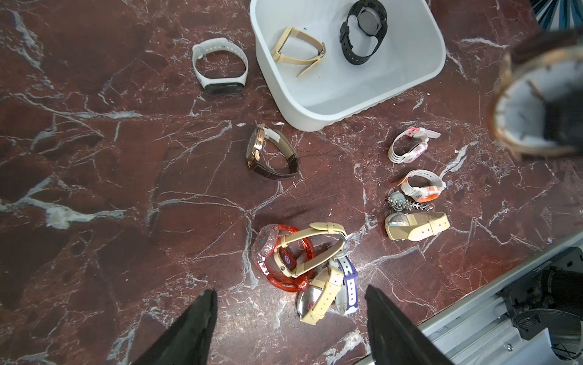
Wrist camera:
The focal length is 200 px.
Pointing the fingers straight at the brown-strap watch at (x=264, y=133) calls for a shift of 3.0 centimeters left and 2.9 centimeters up.
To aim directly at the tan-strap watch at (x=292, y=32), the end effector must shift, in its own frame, up.
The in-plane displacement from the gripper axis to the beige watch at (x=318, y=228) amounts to 3.0 centimeters right and 5.0 centimeters down.
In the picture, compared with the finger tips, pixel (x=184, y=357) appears lower.
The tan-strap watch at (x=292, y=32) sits 30.8 centimeters from the gripper's fingertips.
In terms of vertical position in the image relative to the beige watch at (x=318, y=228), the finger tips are further down.
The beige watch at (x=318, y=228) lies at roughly 21.4 centimeters from the camera.
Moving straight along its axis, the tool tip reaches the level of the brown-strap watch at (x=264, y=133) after 16.6 centimeters.
